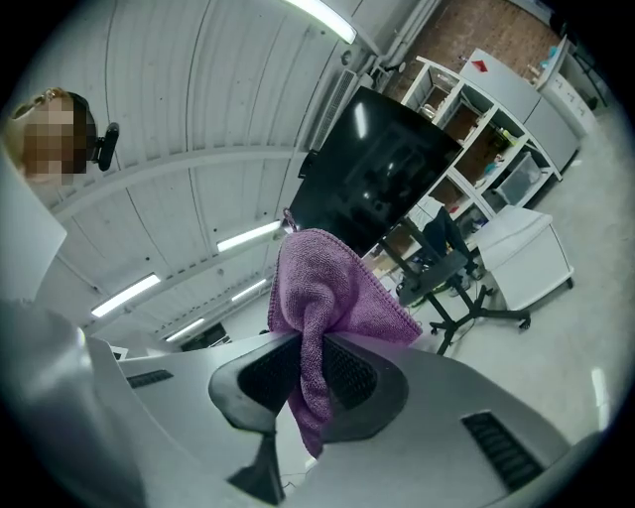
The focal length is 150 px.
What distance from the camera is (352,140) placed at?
0.757 metres

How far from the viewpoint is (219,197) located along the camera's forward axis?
1827mm

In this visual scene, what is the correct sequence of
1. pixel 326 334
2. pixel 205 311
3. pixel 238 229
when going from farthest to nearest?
pixel 205 311
pixel 238 229
pixel 326 334

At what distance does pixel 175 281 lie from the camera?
2090mm

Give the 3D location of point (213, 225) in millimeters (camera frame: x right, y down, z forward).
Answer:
(-1582, -470, 2099)

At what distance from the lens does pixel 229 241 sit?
2.086 m

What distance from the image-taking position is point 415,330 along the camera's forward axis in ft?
0.337

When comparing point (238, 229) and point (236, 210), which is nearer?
point (236, 210)

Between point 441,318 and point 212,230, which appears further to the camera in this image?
point 212,230

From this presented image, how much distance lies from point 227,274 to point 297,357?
3.961 metres

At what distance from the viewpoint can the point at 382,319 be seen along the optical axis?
0.107 m

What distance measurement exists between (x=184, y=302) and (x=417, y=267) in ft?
15.434

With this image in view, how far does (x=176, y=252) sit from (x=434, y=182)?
10.066ft

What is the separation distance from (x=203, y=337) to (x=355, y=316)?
5.930 m

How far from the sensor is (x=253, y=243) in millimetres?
3036

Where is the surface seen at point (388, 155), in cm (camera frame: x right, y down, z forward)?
(40.9, -55.3, 69.0)

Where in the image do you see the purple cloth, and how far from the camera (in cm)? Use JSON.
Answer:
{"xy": [328, 284], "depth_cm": 10.5}

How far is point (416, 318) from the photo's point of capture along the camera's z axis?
4.856ft
